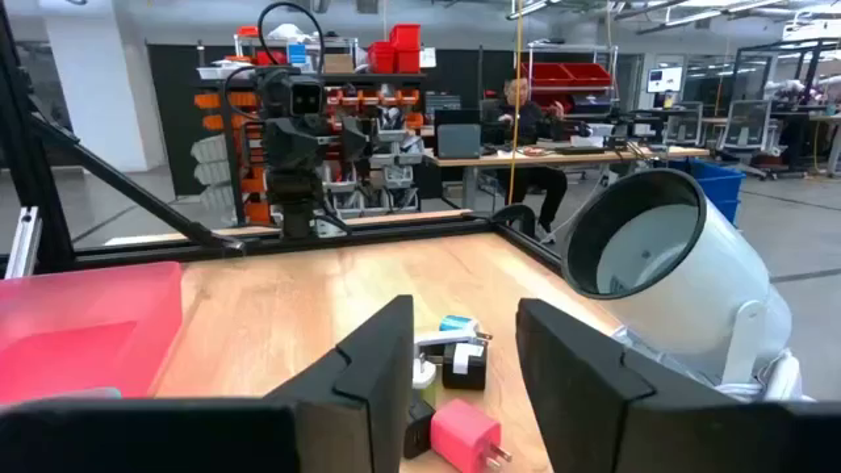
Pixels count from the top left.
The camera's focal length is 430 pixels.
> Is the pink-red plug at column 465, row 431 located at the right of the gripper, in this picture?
yes
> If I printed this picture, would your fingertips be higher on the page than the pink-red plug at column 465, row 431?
yes
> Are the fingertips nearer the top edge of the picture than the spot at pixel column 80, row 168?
no
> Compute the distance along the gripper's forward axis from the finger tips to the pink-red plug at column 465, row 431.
12.5 centimeters
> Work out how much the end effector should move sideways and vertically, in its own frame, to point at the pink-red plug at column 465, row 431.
1.8 centimeters to the right, 16.5 centimeters down
